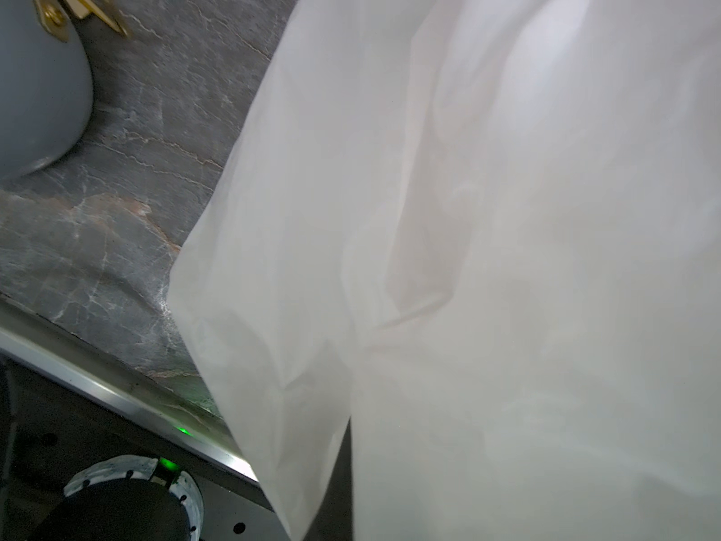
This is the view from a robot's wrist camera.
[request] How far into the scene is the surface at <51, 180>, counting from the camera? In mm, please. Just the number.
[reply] 145
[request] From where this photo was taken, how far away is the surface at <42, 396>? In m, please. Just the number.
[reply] 0.144
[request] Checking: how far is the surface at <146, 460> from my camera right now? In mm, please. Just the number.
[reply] 154
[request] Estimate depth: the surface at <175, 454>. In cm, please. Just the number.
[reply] 16.2
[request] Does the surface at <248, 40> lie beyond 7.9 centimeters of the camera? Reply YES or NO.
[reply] YES
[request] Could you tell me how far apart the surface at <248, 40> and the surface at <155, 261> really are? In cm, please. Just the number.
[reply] 11.8
